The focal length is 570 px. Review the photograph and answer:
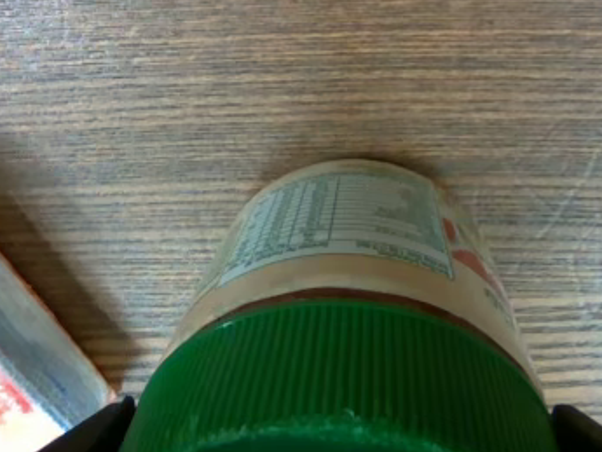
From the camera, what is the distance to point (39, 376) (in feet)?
0.489

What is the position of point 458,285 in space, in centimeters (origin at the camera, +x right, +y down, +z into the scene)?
(2.5, 0.9, 8.9)

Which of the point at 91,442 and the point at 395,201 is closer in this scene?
the point at 91,442

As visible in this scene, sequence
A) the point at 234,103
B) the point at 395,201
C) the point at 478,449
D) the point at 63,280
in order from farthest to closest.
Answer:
the point at 63,280
the point at 234,103
the point at 395,201
the point at 478,449

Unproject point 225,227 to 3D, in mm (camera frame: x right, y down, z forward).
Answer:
(-19, 0, 145)

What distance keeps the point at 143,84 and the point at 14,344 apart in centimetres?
7.3

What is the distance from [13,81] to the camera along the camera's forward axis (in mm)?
135

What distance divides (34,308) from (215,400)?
111mm

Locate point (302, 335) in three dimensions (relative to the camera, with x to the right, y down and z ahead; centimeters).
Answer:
(0.0, 1.4, 7.0)

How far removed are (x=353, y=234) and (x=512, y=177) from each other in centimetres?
5.7

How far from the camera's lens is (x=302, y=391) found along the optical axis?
0.062 meters

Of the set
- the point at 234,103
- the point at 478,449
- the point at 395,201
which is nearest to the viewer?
the point at 478,449

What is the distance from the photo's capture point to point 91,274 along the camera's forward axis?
0.156m

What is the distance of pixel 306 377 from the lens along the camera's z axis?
0.064 meters

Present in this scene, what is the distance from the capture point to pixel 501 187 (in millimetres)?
131

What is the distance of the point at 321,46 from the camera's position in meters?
0.122

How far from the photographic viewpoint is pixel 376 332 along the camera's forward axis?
2.79 inches

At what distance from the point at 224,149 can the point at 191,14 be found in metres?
0.031

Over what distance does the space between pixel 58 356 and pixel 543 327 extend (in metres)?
0.131

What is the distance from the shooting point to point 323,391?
62 millimetres

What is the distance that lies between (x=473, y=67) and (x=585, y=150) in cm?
3.3

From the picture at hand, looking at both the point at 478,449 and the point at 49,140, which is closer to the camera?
the point at 478,449

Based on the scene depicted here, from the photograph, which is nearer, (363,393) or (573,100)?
(363,393)
